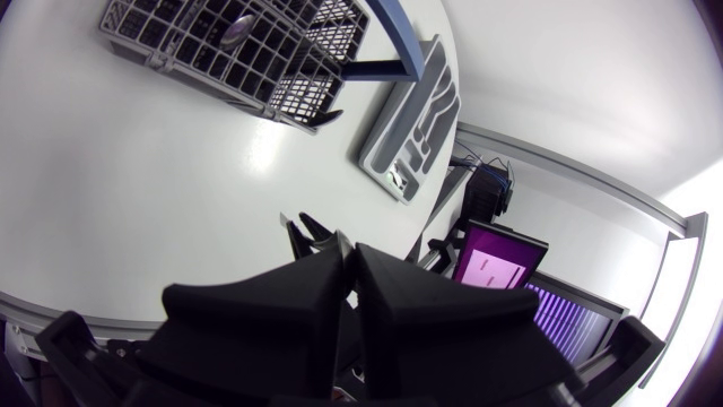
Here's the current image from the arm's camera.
Q: How far back from the lens is the surface at (232, 122)? Round it. Reply in plain English.
A: The distance between the lens and the surface at (232, 122) is 29 centimeters.
Q: Measured from the camera, is the surface at (555, 240) farther than the surface at (221, 150)? (yes/no)
A: Yes
Q: If I'm looking through this camera, how far away is the surface at (338, 59)? Round it. Reply in plain English.
A: Measured from the camera, the surface at (338, 59) is 23 centimeters away.
Q: depth of the surface at (550, 274)
Round it. Reply in plain English.
A: Relative to the camera, the surface at (550, 274) sits at a depth of 154 centimeters.
Q: Estimate how far from the lens the surface at (321, 169) is. Round it. Reply in plain English.
A: The surface at (321, 169) lies at roughly 43 centimeters from the camera.
Q: Based on this photo, what's the distance between the surface at (321, 169) and the surface at (555, 240)? Round it. Reply in plain English.
A: The surface at (555, 240) lies at a distance from the surface at (321, 169) of about 212 centimeters.
Q: Please determine how far apart the surface at (221, 150) and the surface at (338, 59) are. Round it. Reply in plain English.
A: The Euclidean distance from the surface at (221, 150) to the surface at (338, 59) measures 18 centimeters.
